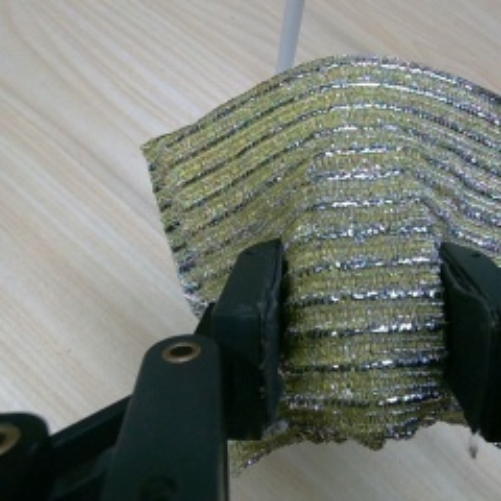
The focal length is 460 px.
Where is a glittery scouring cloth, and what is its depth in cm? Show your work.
Pixel: (366, 161)
Edges: (320, 59), (425, 424)
Apparent size = √((425 - 320)² + (424 - 59)²) = 380 px
Physical size ≈ 8.7 cm
Depth = focal length × physical size / apparent size = 460 × 8.7 / 380 = 10.5 cm
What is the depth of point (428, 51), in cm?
29.8
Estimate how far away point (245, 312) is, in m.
0.072
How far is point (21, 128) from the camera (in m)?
0.219
